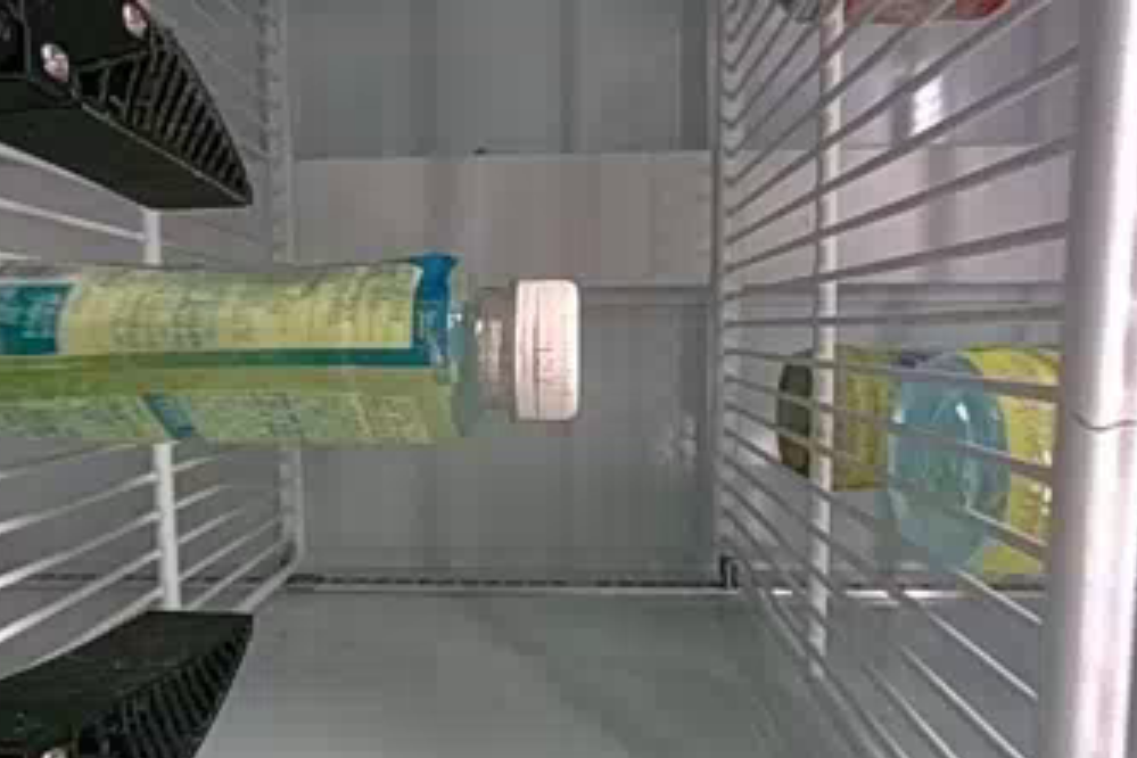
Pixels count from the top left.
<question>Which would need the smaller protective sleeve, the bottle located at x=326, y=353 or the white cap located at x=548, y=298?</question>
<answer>the white cap</answer>
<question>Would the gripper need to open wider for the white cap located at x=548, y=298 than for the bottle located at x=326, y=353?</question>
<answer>no</answer>
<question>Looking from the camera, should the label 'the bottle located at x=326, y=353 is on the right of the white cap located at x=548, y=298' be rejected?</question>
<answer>yes</answer>
